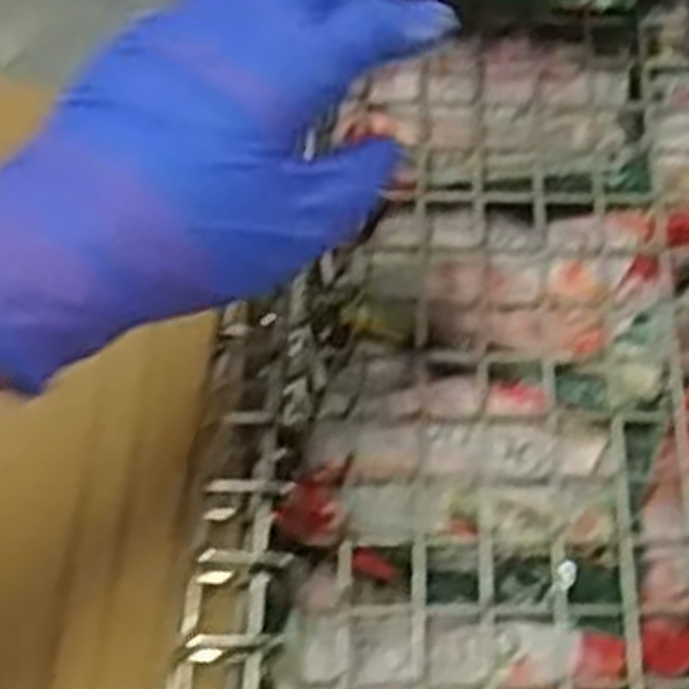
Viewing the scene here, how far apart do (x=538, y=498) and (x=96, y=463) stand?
162mm

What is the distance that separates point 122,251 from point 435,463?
0.584 feet

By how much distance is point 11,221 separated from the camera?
33.8 cm

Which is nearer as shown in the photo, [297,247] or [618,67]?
[297,247]

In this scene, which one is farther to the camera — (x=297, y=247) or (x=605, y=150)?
(x=605, y=150)

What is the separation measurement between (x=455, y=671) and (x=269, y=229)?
0.18m

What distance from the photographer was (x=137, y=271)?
34.2 centimetres

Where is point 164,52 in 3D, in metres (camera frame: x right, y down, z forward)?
(-0.052, -0.084, 0.369)

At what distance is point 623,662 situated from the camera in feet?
1.41

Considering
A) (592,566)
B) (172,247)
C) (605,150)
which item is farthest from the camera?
(605,150)

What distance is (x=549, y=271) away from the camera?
1.682 ft

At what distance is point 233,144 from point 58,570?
175 mm

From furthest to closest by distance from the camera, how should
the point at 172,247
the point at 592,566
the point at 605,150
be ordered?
1. the point at 605,150
2. the point at 592,566
3. the point at 172,247

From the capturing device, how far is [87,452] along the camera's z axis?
0.46 metres

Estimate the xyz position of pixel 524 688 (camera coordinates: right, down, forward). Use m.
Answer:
(0.062, 0.119, 0.432)

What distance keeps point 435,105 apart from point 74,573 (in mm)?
261

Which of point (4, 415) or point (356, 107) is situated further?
point (356, 107)

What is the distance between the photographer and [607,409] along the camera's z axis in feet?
1.59

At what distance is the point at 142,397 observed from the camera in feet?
1.57

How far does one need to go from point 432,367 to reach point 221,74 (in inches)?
6.95

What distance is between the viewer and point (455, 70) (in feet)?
1.87

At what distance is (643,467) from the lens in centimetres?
48.3

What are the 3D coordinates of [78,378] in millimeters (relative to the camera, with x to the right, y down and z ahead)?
(-98, 13, 475)
